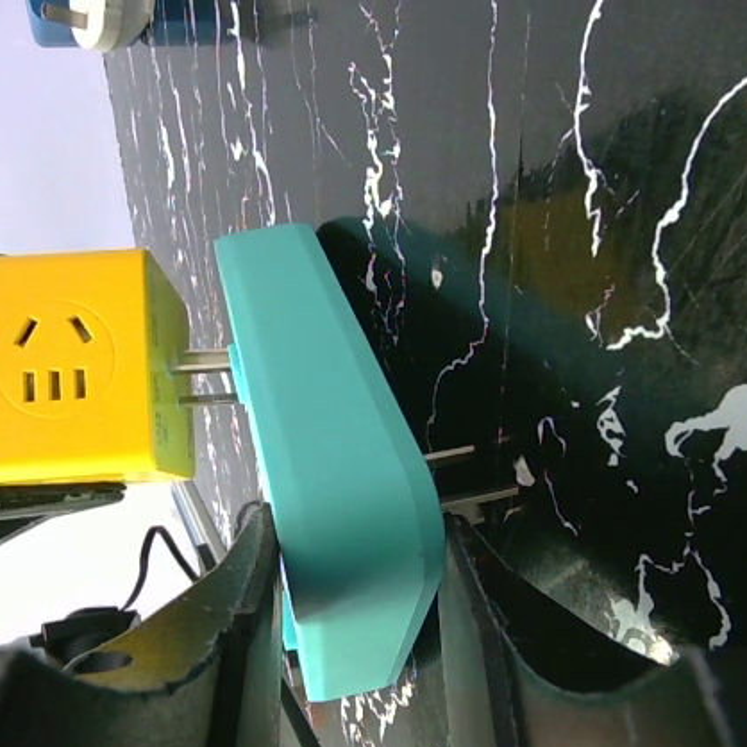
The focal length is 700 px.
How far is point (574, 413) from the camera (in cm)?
12.5
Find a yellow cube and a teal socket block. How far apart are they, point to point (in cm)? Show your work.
Yellow cube: at (50, 352), depth ≈ 17.6 cm
Teal socket block: at (347, 483), depth ≈ 12.8 cm
Difference across the image ≈ 8.3 cm
Depth difference = 17.6 - 12.8 = 4.8 cm
Straight-line distance = √(difference across the image² + depth difference²) = √(8.3² + 4.8²) = 9.6 cm
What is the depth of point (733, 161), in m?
0.086
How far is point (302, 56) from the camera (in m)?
0.201
